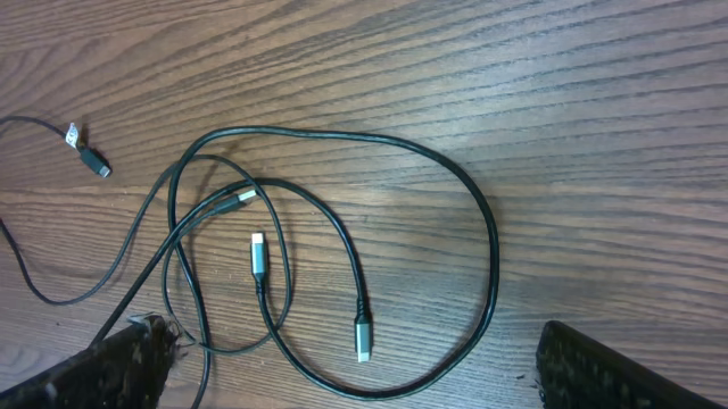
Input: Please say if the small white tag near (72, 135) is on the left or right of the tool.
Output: left
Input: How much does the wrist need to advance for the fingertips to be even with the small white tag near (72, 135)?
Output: 218 mm
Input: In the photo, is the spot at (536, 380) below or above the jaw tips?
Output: below
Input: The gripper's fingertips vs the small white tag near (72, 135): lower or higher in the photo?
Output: lower
